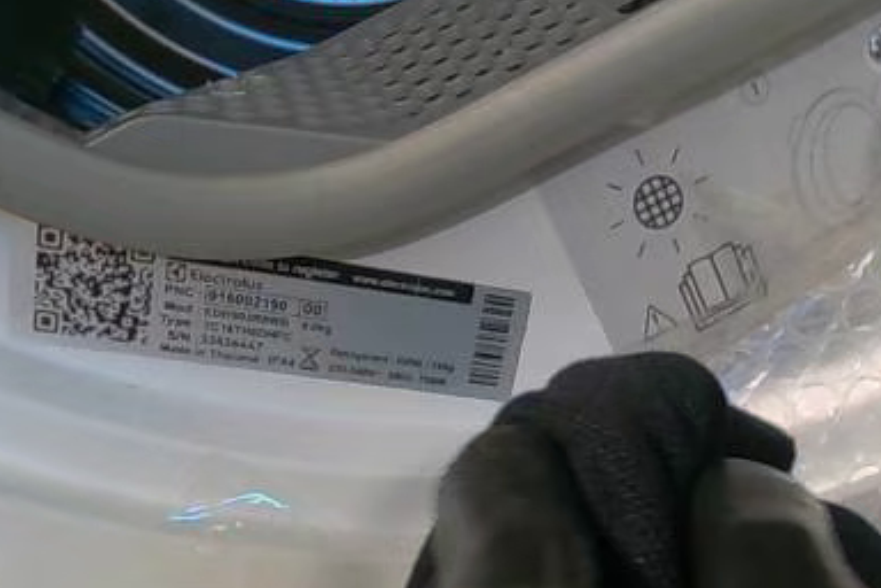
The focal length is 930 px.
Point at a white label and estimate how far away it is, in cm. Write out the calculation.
Pixel: (308, 318)
Edges: (20, 279), (518, 345)
Size in pixels = sqrt((518 - 20)^2 + (345 - 279)^2) = 502 px
Real size ≈ 8.6 cm
Depth = focal length * real size / size in pixels = 930 * 8.6 / 502 = 15.9 cm
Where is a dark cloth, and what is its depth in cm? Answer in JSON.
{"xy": [638, 423], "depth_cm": 8.8}
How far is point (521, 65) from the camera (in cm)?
17.8
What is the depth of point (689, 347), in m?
0.172
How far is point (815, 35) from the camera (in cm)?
16.2
